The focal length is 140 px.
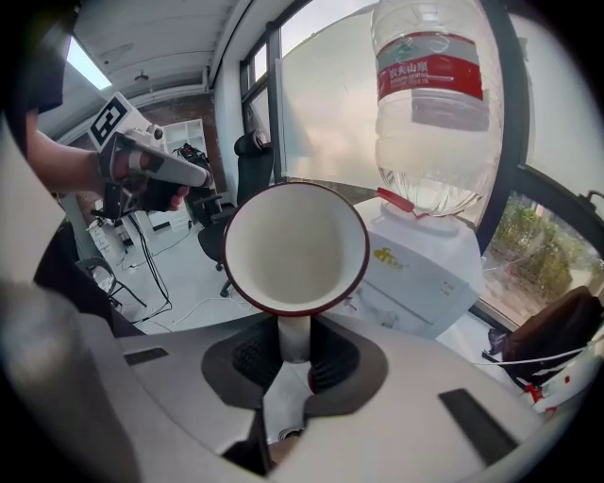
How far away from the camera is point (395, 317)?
25.5 cm

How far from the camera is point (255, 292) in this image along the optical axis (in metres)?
0.08

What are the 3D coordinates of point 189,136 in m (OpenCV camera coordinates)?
(-2.196, -2.054, 2.000)

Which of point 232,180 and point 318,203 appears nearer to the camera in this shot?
point 318,203

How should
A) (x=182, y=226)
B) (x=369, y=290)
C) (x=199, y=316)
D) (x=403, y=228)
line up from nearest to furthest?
(x=403, y=228)
(x=369, y=290)
(x=199, y=316)
(x=182, y=226)

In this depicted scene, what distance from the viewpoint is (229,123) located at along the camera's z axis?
5.662 ft

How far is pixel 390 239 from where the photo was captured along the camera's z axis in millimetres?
205

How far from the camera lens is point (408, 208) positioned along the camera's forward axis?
7.93 inches

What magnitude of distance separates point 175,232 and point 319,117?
3.05m

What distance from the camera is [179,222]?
2.35m

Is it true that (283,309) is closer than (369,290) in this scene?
Yes

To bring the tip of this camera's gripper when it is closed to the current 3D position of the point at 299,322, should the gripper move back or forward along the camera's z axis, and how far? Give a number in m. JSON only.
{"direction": "back", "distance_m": 0.024}

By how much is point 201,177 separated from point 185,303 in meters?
1.44

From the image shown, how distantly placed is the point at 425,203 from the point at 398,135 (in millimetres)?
120

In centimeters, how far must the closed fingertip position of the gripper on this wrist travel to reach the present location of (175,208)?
22.0

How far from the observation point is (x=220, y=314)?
96.8 cm

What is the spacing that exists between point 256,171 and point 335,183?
611mm

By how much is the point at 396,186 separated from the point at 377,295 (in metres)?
0.24

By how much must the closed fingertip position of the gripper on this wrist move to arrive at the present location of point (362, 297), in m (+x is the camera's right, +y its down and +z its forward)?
(0.169, 0.097, 0.232)

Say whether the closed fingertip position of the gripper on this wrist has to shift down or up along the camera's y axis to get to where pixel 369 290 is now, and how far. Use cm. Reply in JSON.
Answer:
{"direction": "down", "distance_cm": 6.6}

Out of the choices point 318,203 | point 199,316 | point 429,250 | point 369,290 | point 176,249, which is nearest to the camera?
point 318,203

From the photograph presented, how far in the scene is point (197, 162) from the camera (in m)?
1.61

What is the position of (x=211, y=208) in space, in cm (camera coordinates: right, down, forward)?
(-150.9, -53.3, 217.0)

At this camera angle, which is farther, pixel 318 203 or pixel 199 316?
pixel 199 316

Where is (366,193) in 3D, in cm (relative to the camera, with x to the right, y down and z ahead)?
(43.9, -30.8, 87.2)

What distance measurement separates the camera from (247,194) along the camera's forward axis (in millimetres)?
1110

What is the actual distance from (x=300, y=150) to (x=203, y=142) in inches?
99.48
